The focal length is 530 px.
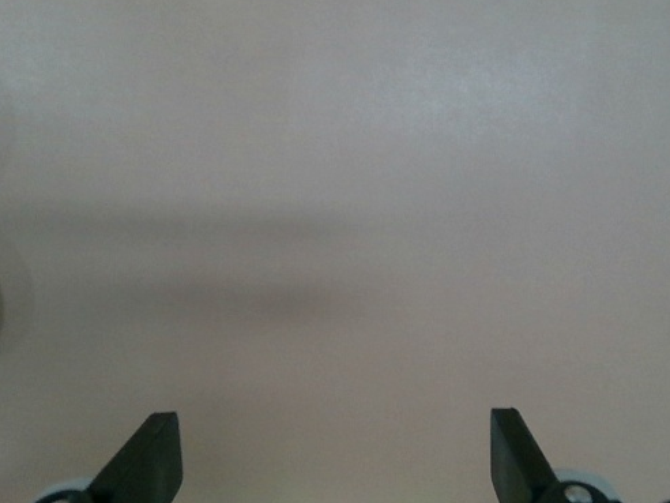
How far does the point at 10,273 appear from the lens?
658mm

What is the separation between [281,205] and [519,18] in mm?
339

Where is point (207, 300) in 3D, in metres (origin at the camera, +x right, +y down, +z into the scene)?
(-0.151, 0.058, 0.647)

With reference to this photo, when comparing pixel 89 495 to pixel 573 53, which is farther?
pixel 573 53

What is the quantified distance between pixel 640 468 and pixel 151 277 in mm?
652

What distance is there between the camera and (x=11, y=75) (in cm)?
60.9

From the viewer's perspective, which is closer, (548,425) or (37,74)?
(37,74)

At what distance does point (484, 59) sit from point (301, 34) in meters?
0.20

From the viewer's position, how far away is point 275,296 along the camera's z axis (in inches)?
25.17

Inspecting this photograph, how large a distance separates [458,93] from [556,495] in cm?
53.0

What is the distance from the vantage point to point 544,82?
566mm

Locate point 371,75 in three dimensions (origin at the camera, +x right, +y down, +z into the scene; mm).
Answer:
(41, -197, 579)

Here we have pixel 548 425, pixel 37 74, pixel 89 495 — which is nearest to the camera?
pixel 89 495

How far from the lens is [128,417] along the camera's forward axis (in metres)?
0.69

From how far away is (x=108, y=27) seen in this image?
59.0cm

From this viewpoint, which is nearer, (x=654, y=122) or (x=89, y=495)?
(x=89, y=495)

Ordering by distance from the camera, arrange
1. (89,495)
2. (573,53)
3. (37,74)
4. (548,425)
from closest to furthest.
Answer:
(89,495)
(573,53)
(37,74)
(548,425)

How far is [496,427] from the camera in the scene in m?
0.14

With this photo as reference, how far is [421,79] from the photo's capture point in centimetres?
57.5

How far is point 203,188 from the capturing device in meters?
0.62

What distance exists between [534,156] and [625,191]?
0.380ft

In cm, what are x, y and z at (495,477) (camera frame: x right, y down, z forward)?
(4.5, 6.3, 14.6)

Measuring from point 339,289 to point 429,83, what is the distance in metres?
0.26
